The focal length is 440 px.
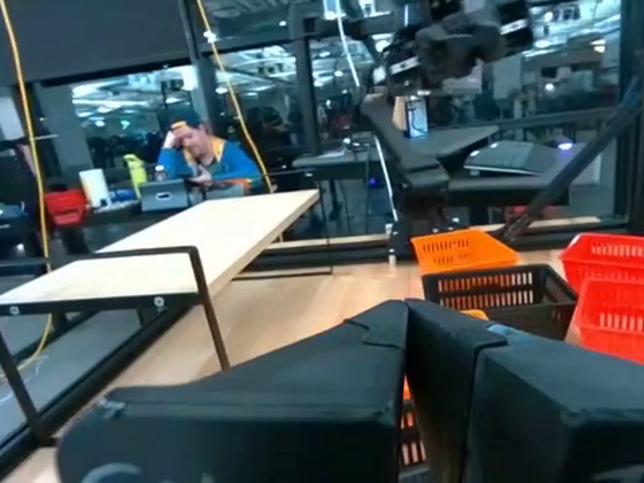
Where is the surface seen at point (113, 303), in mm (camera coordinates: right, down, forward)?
(-168, 51, 368)

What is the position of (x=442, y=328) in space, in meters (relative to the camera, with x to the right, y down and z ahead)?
(0.020, 0.015, 0.071)

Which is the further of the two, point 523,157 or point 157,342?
point 523,157

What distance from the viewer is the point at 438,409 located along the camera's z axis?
73 millimetres

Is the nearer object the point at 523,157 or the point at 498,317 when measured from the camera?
the point at 498,317

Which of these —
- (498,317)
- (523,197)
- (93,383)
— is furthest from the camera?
(523,197)

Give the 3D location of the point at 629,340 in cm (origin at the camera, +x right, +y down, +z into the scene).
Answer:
(26.4, 8.5, 34.4)

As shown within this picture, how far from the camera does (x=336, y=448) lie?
0.121 ft

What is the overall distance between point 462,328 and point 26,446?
503mm

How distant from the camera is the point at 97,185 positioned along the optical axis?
2228 mm

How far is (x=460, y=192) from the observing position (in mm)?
987

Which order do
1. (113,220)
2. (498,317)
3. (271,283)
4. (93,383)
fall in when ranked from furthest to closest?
1. (113,220)
2. (271,283)
3. (93,383)
4. (498,317)

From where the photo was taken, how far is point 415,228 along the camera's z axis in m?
0.755

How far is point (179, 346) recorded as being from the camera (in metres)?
0.603

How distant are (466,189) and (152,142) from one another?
9.601 feet

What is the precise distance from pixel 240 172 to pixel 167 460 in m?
2.176

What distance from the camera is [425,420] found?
80 mm

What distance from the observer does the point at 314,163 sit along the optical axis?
1245mm

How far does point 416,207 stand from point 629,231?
35.3 cm

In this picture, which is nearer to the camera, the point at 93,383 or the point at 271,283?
the point at 93,383

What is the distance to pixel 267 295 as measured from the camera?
0.727 m

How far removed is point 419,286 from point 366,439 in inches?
25.52

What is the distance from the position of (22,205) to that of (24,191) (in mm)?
80
